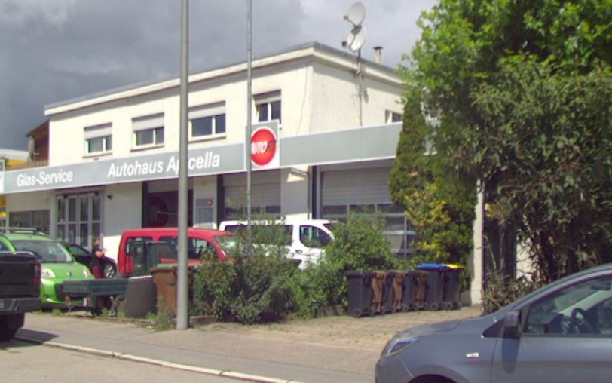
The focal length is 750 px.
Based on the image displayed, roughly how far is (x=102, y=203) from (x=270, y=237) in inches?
708

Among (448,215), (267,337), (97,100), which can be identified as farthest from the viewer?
(97,100)

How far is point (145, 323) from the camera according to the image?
42.9 feet

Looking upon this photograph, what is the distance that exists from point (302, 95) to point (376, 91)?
366cm

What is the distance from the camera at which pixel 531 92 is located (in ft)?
29.3

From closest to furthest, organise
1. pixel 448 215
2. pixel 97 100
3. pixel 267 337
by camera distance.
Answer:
pixel 267 337
pixel 448 215
pixel 97 100

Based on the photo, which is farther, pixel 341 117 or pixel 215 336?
pixel 341 117

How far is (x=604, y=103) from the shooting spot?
772 cm

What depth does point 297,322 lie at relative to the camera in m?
14.5

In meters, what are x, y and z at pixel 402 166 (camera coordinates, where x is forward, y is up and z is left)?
(19.30, 0.59, -2.42)

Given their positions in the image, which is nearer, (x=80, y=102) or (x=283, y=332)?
(x=283, y=332)

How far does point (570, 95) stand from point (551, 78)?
81 cm

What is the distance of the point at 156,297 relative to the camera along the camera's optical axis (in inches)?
569

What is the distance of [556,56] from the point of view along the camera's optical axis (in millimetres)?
9375

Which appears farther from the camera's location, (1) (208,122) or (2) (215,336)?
(1) (208,122)

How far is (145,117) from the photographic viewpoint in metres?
28.9

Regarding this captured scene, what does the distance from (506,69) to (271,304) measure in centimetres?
589

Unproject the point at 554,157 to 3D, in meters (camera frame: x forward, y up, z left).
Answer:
(8.30, 0.35, -2.67)

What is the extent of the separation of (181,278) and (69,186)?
19.6 metres

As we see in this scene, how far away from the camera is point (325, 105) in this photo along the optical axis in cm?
2406

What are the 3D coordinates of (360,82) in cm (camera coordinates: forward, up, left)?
(2546, 353, -181)

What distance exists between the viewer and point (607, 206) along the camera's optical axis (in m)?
8.83

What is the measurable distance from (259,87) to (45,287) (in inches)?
583
